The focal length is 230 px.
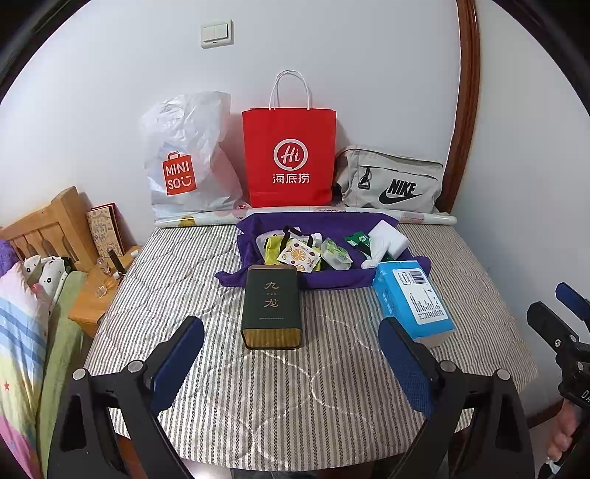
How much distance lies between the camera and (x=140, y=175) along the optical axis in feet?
1.996

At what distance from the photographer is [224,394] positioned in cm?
25.6

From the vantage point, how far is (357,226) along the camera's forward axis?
537 mm

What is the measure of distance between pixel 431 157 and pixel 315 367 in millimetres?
780

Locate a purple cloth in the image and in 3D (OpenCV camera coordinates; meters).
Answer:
(332, 283), at (0.073, 0.050, 0.394)

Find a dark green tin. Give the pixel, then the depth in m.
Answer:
(270,306), 0.299 m

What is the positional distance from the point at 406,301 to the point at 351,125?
1.755 feet

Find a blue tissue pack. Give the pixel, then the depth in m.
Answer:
(413, 298), 0.312 m

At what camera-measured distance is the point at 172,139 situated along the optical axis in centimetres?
42.9

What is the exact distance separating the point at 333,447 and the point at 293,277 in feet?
0.833

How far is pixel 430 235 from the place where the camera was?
0.551m

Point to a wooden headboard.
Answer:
[47,224]

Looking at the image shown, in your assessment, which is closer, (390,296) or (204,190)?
(390,296)

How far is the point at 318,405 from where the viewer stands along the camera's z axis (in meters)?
0.249

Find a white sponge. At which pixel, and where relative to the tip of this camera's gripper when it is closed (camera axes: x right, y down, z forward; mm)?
(389, 235), offset (207, -76, 316)

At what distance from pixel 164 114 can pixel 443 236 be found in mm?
814

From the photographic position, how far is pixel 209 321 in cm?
35.0

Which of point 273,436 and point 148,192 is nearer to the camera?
point 273,436

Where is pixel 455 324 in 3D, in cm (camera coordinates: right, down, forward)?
(31.0, 13.0, 33.2)

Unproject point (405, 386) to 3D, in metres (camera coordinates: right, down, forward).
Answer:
(0.047, 0.055, 0.074)

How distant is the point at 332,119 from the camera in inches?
18.62

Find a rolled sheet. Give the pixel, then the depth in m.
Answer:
[221,217], 0.541 m

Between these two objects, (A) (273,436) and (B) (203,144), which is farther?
(B) (203,144)
